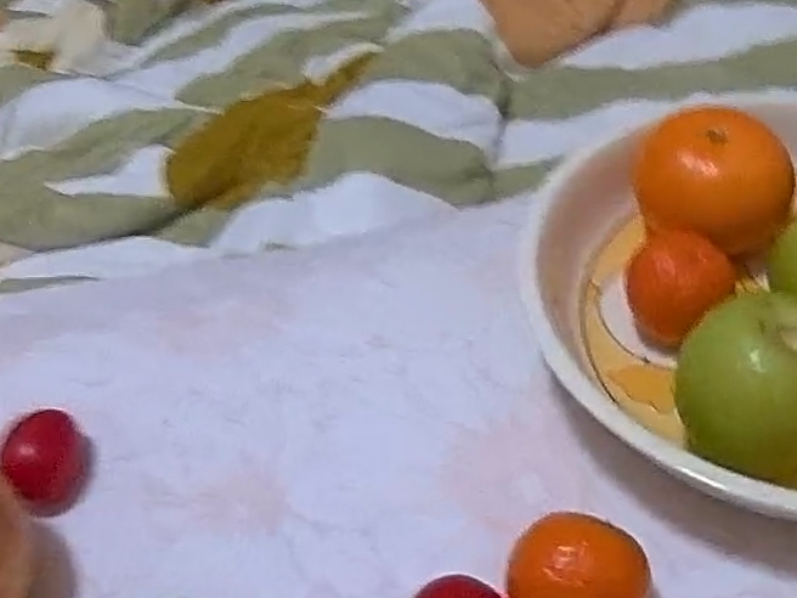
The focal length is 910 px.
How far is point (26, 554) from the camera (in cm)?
23.9
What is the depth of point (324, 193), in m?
0.611
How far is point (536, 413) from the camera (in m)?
0.290
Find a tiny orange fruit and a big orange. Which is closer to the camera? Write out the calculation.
Tiny orange fruit: at (577, 574), depth ~ 21.8 cm
Big orange: at (712, 173), depth ~ 29.4 cm
Compare the depths: 21.8 < 29.4
Answer: tiny orange fruit
